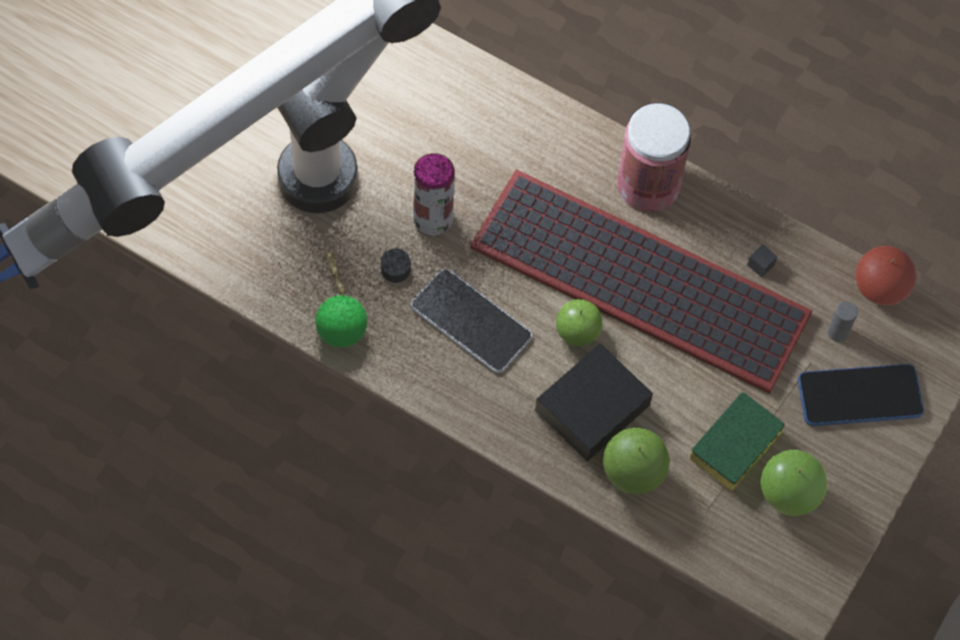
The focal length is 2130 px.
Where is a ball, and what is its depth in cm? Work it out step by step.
Position in the image: (341, 321)
Edges: (318, 309), (364, 333)
Size in the image = √((364 − 318)² + (333 − 309)²) = 52 px
Physical size ≈ 6.5 cm
Distance = focal length × physical size ÷ size in the image = 2130 × 6.5 ÷ 52 = 266.2 cm
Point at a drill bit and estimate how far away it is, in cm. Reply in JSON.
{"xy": [334, 271], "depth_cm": 276.2}
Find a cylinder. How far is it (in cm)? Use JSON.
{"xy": [842, 321], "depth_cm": 269.6}
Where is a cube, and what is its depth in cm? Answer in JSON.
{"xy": [762, 260], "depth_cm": 276.9}
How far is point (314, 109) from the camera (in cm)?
260.9
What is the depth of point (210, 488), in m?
3.622
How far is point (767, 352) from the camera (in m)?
2.725
